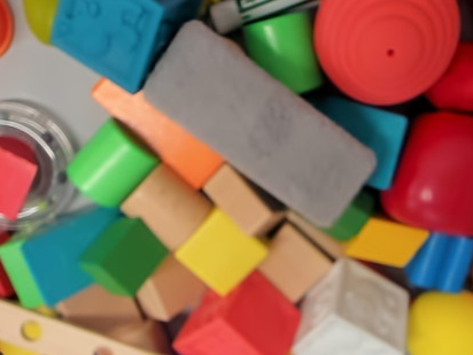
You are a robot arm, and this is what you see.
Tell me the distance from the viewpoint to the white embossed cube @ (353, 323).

It's roughly 35.9 cm from the lens.

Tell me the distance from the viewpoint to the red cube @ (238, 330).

It's roughly 36.2 cm from the lens.

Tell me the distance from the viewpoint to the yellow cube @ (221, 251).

It's roughly 37.2 cm from the lens.

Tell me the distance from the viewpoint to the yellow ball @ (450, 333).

It's roughly 38.7 cm from the lens.

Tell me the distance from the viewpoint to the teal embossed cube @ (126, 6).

It's roughly 29.0 cm from the lens.

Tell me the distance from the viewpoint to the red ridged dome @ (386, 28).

It's roughly 29.8 cm from the lens.

